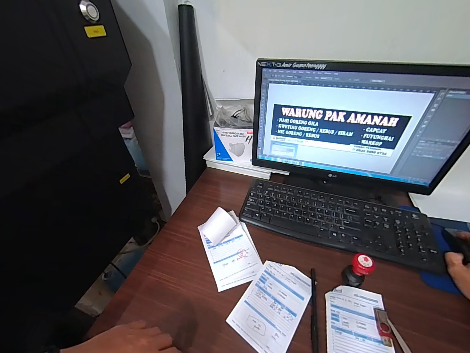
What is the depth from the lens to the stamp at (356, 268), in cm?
38.4
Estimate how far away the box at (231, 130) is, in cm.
61.8
